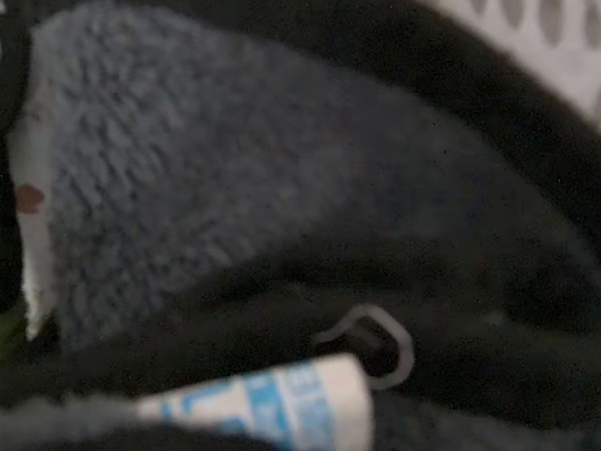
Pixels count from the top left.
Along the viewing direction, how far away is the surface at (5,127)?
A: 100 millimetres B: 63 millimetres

A

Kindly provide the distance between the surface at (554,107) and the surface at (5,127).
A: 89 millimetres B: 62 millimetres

A

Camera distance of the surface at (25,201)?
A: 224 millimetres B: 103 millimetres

B

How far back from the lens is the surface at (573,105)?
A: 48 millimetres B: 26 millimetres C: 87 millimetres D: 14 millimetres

C

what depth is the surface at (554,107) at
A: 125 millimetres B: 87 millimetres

B

